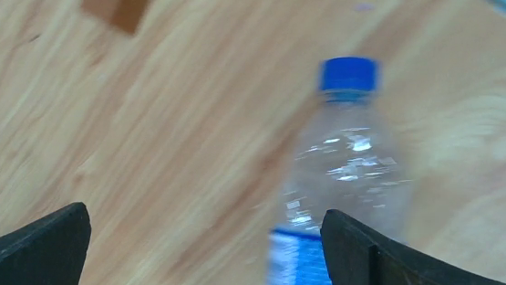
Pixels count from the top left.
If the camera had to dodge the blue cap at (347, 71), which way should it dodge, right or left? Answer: left
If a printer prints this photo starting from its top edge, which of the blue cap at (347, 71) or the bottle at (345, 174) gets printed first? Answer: the blue cap
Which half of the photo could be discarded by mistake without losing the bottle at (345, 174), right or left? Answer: left
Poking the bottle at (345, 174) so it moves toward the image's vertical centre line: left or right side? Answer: right
